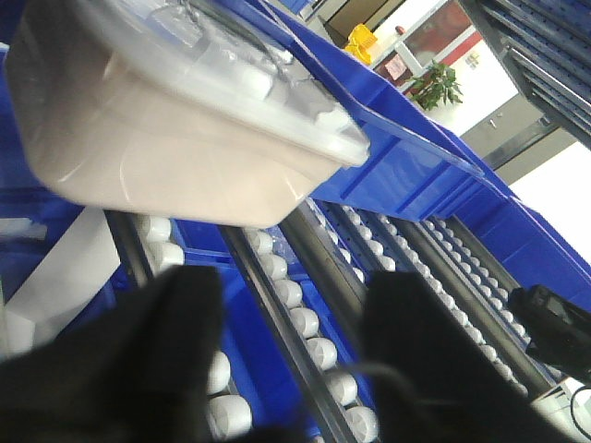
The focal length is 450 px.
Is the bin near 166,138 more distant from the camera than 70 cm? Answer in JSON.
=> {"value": false}
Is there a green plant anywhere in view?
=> Yes, there's a green plant in the background near the top right.
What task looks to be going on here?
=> It looks like picking or stocking items on a roller rack, though the exact step isn't clear from this frame.
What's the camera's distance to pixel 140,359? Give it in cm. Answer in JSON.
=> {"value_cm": 8}
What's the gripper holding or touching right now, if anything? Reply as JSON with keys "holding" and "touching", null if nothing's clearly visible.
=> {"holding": null, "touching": null}
